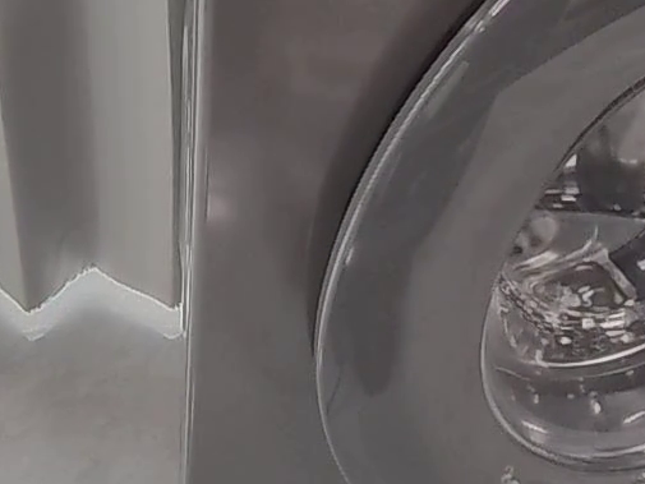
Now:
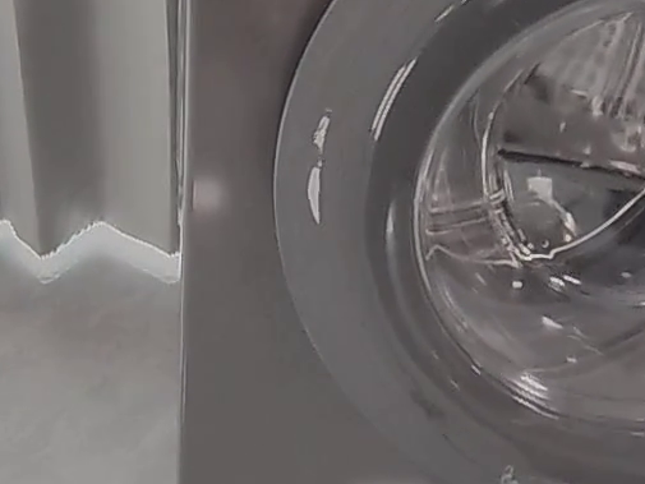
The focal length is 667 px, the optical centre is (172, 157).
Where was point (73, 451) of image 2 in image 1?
out of view
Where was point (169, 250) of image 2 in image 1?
[170, 299]
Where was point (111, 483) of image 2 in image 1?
out of view
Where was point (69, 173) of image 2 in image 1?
[56, 216]
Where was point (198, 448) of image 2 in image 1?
out of view
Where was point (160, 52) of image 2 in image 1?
[160, 87]
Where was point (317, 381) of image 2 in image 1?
out of view
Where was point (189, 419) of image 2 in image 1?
out of view
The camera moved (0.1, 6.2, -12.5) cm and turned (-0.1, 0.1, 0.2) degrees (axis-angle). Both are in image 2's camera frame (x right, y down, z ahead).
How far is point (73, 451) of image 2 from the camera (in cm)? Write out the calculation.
Same point in image 1: out of view, so can't triangulate
Estimated depth ≈ 76.7 cm
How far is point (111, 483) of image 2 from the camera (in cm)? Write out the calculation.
Same point in image 1: out of view, so can't triangulate
Estimated depth ≈ 72.6 cm
